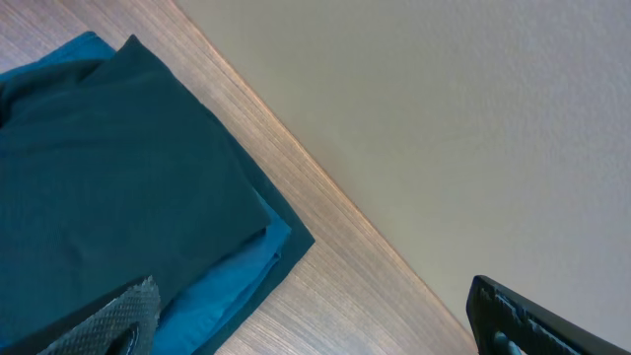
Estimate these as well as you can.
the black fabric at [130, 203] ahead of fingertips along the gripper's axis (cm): 12
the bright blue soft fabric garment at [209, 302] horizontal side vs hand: left
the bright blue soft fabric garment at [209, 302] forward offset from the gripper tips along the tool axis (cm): 12
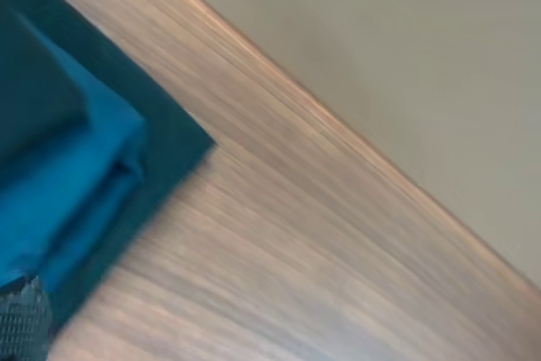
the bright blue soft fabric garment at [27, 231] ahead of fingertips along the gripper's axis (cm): 13
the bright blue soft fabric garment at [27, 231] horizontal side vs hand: left
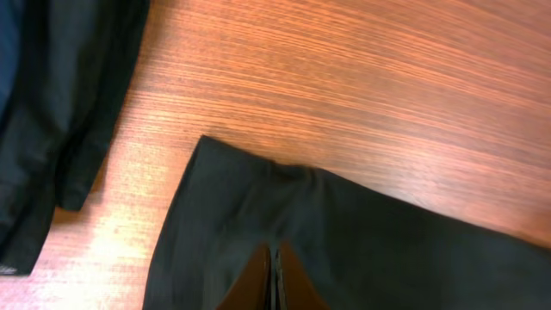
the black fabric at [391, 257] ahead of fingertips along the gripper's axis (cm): 14
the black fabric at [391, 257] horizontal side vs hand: right
